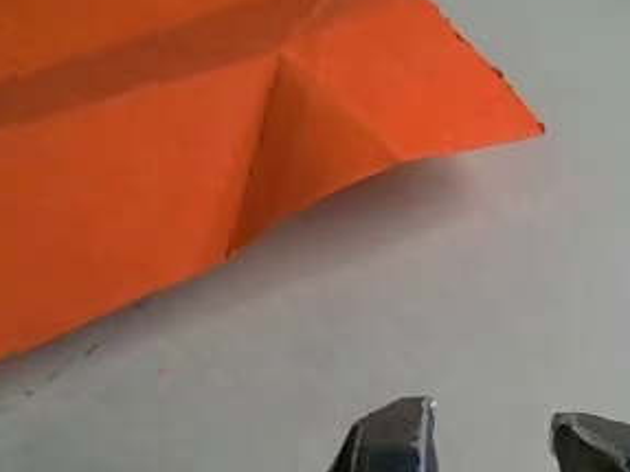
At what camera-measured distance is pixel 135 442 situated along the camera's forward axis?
0.469 feet

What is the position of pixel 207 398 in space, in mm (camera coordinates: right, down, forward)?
(-18, 28, 148)

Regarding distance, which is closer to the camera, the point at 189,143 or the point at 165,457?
the point at 165,457

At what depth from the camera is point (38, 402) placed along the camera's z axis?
0.147m

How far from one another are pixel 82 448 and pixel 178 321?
2.7 centimetres

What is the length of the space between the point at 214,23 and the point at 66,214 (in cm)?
5.5

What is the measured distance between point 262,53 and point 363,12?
24 mm

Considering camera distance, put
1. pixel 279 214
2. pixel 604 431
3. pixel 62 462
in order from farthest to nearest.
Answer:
pixel 279 214 > pixel 62 462 > pixel 604 431

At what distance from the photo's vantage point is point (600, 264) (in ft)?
0.536

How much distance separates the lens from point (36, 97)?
177mm

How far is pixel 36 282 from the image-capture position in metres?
0.157

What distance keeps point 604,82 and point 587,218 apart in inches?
1.53

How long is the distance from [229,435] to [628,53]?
12.7 cm

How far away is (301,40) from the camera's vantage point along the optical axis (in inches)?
7.09

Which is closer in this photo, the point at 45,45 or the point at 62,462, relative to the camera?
the point at 62,462

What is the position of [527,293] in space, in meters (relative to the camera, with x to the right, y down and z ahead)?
(0.041, 0.011, 0.160)

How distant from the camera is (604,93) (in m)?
0.189

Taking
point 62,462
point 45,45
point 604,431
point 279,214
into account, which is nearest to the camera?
point 604,431

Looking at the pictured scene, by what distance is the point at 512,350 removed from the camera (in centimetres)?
15.3

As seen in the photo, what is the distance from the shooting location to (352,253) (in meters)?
0.164

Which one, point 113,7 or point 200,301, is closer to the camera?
point 200,301

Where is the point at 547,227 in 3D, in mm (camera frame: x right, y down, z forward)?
(46, -2, 168)
